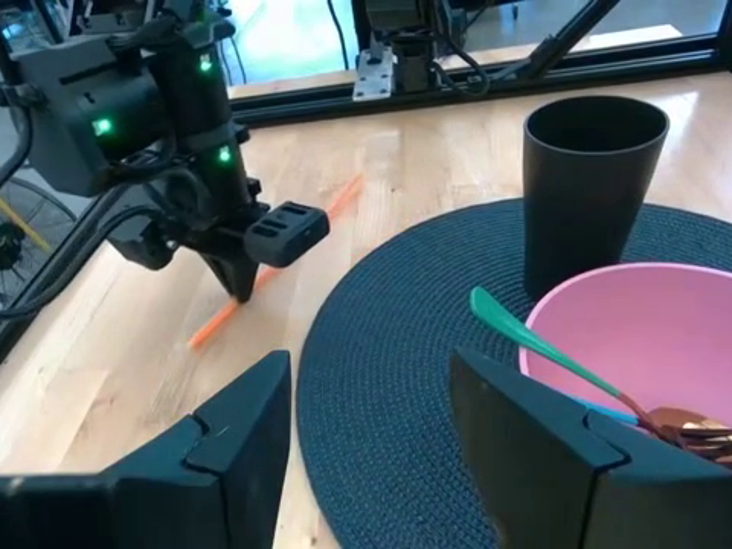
Question: How far must the arm move sideways so the gripper is aligned with the copper fork at 705,435 in cm?
Answer: To be in line with the copper fork at 705,435, the fingertips should slide 18.9 cm right.

Question: Lateral offset direction of the teal utensil at 523,333 relative to the TCP: left or right?
Answer: To bring the tool in line with the teal utensil at 523,333, nudge it right.

Question: gripper pushed 30 cm where it points... still short of the teal utensil at 523,333? Answer yes or no.
Answer: no

Question: If the hand keeps moving straight where it points, how far until the fingertips are level with the copper fork at 705,435 in cm?
Answer: Moving straight along its axis, the tool tip reaches the level of the copper fork at 705,435 after 11.5 cm.

